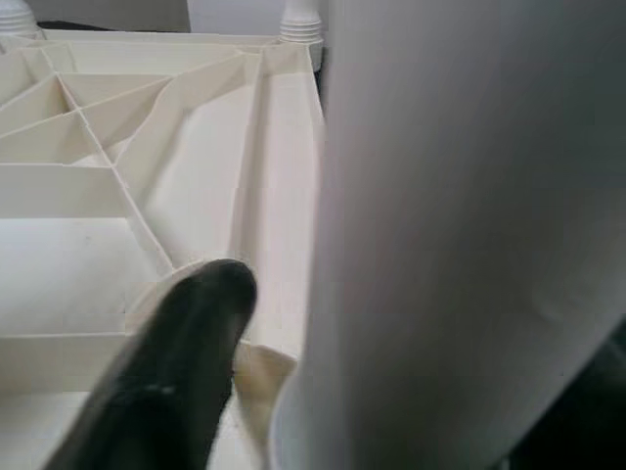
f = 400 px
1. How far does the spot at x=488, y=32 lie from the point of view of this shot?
I'd estimate 0.066 meters.
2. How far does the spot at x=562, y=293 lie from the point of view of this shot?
I'd estimate 0.057 meters.
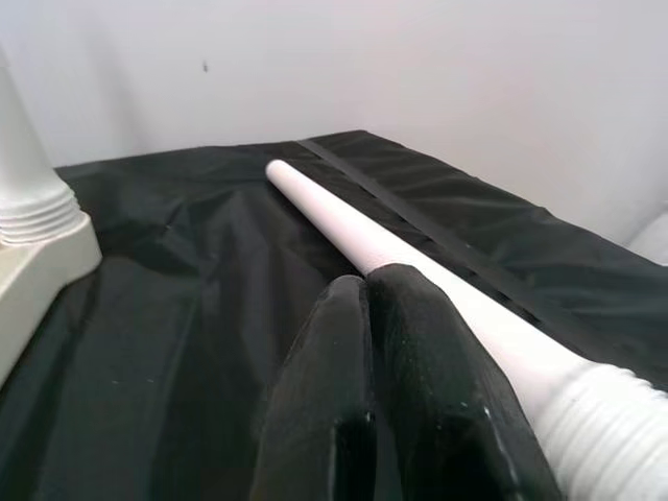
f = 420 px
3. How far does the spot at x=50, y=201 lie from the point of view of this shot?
I'd estimate 0.280 meters.
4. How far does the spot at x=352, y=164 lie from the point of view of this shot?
I'd estimate 0.524 meters.
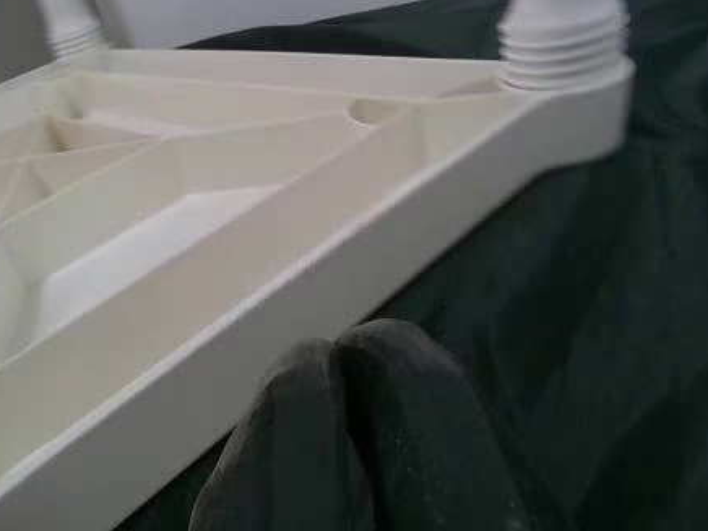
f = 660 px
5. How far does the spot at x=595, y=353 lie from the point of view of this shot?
I'd estimate 0.178 meters.
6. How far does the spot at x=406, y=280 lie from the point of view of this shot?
I'd estimate 0.216 meters.
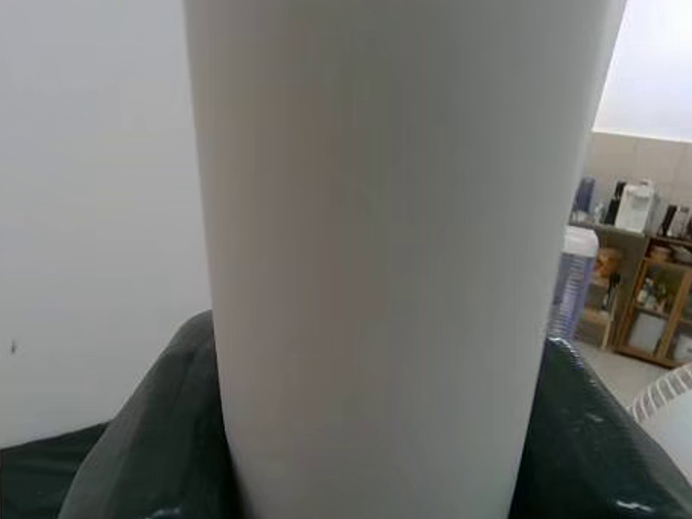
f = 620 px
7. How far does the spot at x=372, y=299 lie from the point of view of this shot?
I'd estimate 0.052 meters.
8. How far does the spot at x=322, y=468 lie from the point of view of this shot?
I'd estimate 0.055 meters.
